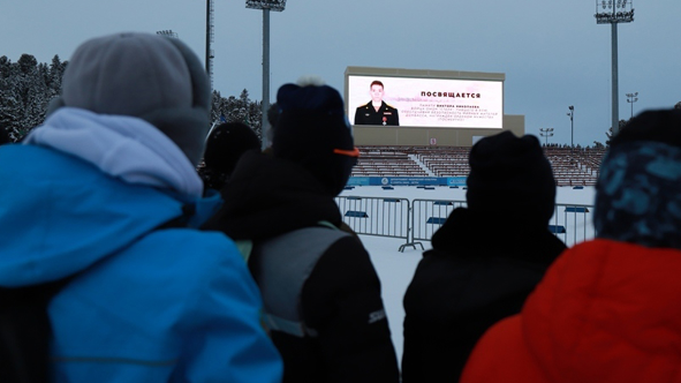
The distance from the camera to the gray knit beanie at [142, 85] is 96 centimetres.
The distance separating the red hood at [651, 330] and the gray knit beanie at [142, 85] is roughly 86 centimetres.
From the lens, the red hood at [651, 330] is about 93 centimetres away.
